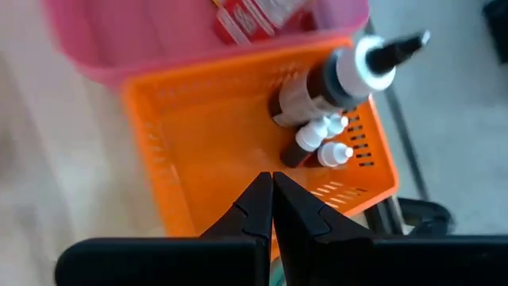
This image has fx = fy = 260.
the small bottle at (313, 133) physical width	0.017 metres
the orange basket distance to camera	0.193 metres
